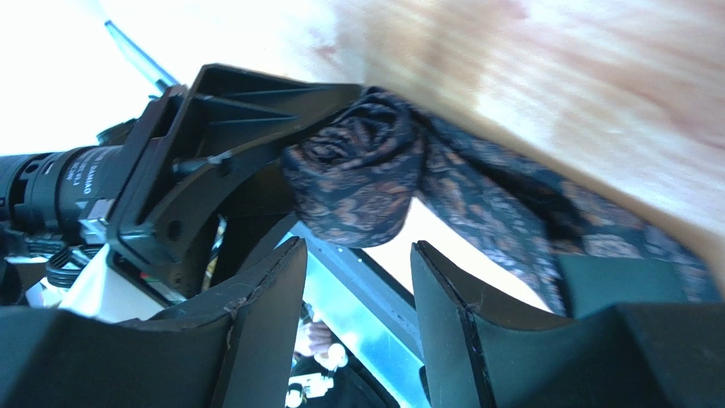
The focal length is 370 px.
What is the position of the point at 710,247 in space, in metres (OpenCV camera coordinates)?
(0.105, 0.013, 0.108)

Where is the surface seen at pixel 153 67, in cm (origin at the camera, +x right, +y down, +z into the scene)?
(-33.0, -22.0, 58.6)

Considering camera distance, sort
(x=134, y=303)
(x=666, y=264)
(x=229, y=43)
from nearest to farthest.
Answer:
(x=666, y=264), (x=134, y=303), (x=229, y=43)

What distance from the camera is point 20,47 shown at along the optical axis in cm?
67.2

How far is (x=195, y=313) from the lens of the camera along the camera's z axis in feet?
0.238

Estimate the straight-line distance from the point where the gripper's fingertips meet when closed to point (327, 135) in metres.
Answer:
0.052

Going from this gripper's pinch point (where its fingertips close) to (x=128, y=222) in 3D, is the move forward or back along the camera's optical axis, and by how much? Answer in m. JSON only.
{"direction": "back", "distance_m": 0.027}

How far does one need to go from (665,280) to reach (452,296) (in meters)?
0.091

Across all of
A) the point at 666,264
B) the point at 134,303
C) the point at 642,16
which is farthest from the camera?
the point at 134,303

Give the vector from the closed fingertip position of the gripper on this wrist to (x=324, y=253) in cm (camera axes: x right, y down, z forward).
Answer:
(-4.0, 4.5, 30.5)

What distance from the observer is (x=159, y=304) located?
159 millimetres

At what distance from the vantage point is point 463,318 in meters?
0.073

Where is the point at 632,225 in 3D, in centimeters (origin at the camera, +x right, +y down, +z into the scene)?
(9.1, 0.7, 12.0)

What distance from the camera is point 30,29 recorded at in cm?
67.4

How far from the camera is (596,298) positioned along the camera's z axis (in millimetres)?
150

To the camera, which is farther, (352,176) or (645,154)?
(352,176)

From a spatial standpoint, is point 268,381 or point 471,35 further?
point 471,35

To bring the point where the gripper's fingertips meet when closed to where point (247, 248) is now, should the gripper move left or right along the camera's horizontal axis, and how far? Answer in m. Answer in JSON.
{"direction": "left", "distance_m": 0.055}

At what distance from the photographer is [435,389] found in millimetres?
103

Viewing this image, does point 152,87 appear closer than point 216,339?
No

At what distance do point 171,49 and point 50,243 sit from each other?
0.353 m

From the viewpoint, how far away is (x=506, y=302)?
3.15 inches

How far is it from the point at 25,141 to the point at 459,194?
87.3 cm

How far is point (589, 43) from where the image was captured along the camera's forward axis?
9.9 cm

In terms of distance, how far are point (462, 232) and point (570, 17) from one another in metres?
0.115

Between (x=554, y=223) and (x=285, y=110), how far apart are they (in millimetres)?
126

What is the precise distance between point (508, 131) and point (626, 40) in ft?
0.161
